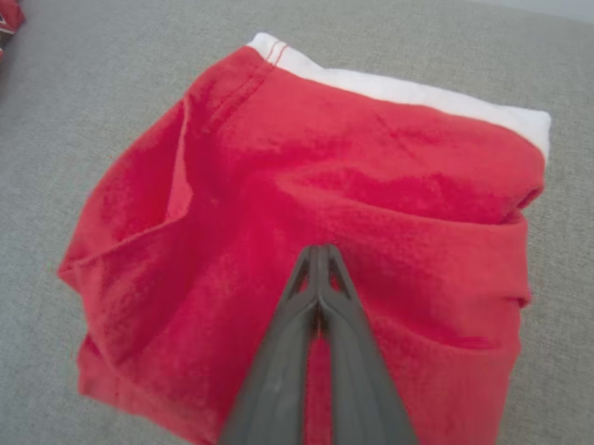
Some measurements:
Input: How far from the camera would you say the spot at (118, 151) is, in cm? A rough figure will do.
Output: Roughly 20 cm
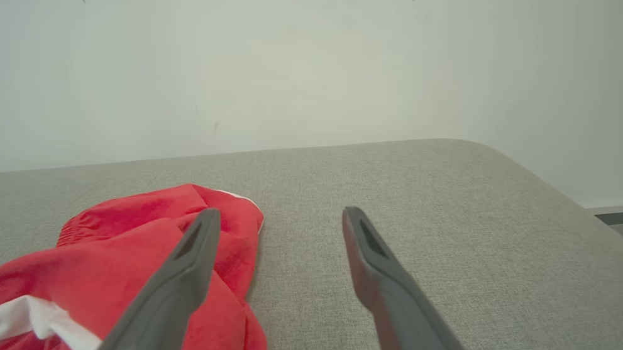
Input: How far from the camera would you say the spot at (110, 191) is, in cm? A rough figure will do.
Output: Roughly 38 cm
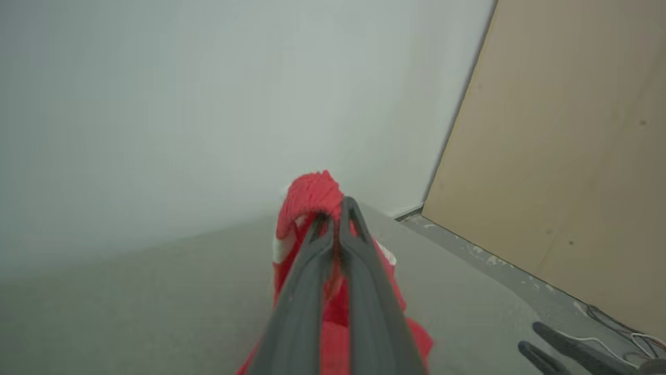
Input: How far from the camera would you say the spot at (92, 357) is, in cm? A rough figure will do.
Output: Roughly 21 cm
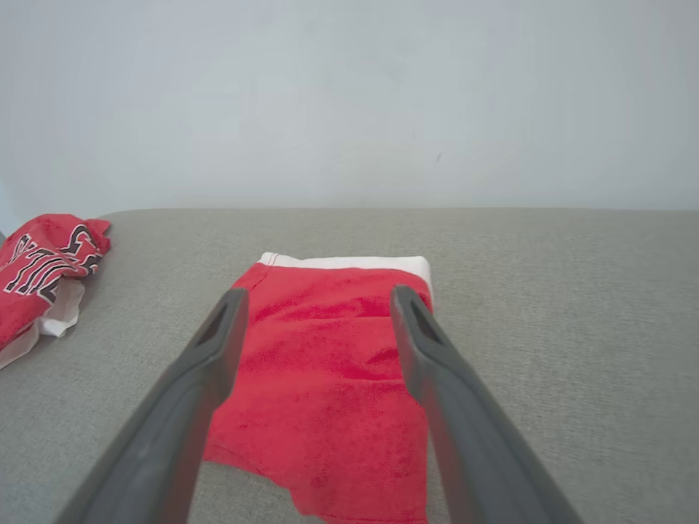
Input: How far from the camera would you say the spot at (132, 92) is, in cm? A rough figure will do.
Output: Roughly 62 cm
